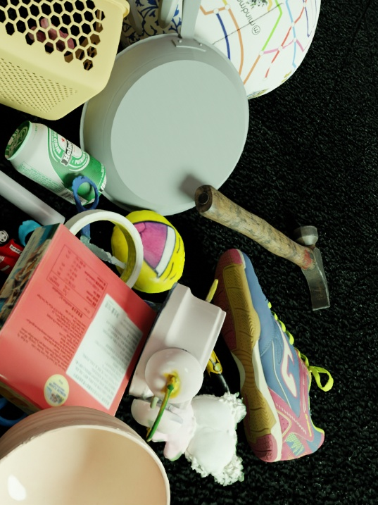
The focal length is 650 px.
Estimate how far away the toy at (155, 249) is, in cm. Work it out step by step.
Opposite edges: (149, 210), (149, 293)
Real span parallel to the image plane ≈ 9.1 cm
Apparent span = 293 − 210 = 83 px
Distance = focal length × real span ÷ apparent span = 650 × 9.1 ÷ 83 = 71.3 cm
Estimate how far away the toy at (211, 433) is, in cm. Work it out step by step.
Opposite edges: (227, 391), (224, 485)
Real span parallel to the image plane ≈ 9.6 cm
Apparent span = √((227 − 224)² + (485 − 391)²) = 94 px
Distance = focal length × real span ÷ apparent span = 650 × 9.6 ÷ 94 = 66.4 cm
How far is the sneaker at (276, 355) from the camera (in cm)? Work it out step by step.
Opposite edges: (234, 248), (286, 461)
Real span parallel to the image plane ≈ 25.2 cm
Apparent span = √((286 − 234)² + (461 − 248)²) = 219 px
Distance = focal length × real span ÷ apparent span = 650 × 25.2 ÷ 219 = 74.8 cm
